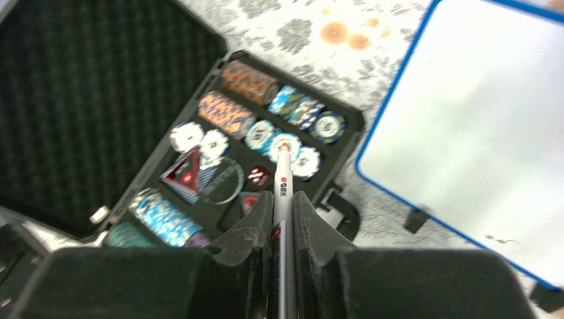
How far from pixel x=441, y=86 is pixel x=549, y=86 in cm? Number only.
6.9
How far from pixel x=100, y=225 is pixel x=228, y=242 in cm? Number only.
38.2
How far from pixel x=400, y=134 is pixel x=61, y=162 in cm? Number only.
41.2
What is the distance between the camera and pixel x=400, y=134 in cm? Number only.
29.3
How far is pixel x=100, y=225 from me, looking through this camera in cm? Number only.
38.1
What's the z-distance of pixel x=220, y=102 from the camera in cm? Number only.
36.7
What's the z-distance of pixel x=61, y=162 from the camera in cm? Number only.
36.5
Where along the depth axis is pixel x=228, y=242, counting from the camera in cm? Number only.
8.3
